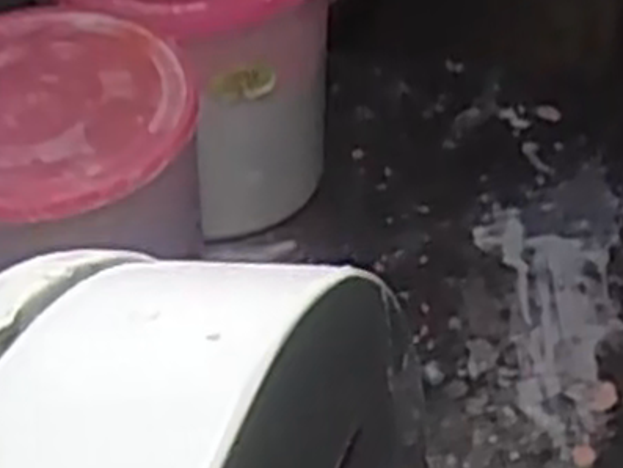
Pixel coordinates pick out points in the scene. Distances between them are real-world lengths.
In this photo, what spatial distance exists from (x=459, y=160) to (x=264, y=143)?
152 millimetres

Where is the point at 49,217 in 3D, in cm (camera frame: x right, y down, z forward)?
(-11.7, -0.7, 55.8)

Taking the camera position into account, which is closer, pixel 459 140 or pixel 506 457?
pixel 506 457

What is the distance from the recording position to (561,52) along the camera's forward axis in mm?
1204

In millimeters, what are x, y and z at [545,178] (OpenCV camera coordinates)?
(150, -35, 810)

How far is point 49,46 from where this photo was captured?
64.5 cm

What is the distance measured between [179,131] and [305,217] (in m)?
0.200

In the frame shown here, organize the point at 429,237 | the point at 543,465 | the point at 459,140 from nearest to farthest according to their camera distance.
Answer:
the point at 543,465 → the point at 429,237 → the point at 459,140

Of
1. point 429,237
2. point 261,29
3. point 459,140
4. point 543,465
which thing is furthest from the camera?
point 459,140

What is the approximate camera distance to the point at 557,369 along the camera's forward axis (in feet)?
2.220

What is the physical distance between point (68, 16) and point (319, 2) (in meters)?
0.140

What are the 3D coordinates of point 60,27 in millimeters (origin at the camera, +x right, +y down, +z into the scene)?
(-130, -106, 657)

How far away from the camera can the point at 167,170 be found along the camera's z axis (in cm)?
58.5

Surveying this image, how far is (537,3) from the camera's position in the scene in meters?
1.410

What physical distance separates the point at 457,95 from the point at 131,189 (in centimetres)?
36.3

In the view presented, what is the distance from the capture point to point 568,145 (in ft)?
2.739

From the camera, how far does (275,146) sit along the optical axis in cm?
75.0

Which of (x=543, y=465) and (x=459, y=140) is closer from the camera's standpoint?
(x=543, y=465)

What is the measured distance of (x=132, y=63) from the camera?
633 mm

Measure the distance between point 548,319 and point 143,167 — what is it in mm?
261

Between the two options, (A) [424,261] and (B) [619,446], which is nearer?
(B) [619,446]

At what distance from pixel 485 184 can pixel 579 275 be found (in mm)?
104

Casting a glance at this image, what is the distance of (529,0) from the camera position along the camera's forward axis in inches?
55.40
